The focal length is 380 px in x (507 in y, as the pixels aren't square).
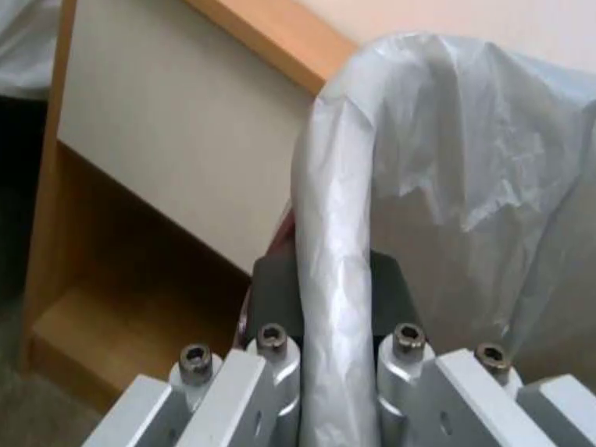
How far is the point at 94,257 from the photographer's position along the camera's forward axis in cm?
56.5

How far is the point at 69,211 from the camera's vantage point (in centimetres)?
44.1

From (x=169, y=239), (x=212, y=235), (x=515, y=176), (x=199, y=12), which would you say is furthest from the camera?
(x=169, y=239)

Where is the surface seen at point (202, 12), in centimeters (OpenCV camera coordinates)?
(-7.3, -12.1, 29.3)

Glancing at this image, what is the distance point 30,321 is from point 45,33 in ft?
0.862

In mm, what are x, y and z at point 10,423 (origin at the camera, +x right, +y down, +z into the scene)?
(-351, 183, 441)

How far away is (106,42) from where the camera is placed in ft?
1.057

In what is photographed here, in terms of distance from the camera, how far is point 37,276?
436 mm

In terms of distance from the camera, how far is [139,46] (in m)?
0.318

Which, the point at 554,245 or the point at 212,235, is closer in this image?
the point at 554,245

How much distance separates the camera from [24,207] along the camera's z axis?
2.106 feet

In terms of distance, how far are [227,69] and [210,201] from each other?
0.095m

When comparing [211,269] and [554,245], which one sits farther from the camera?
[211,269]

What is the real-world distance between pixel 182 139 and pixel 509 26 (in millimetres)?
498

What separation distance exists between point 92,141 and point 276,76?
190 millimetres

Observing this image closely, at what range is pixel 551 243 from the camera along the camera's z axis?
6.52 inches

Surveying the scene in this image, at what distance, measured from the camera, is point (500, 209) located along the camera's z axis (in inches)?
6.33

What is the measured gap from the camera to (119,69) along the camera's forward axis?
1.077 feet

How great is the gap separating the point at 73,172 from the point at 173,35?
195mm

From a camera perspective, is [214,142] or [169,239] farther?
[169,239]

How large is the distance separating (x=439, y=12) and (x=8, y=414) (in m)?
0.713

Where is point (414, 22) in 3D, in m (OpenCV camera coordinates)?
(0.175, -0.228, 0.590)

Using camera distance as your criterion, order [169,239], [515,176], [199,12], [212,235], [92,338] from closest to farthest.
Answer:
[515,176] → [199,12] → [212,235] → [92,338] → [169,239]
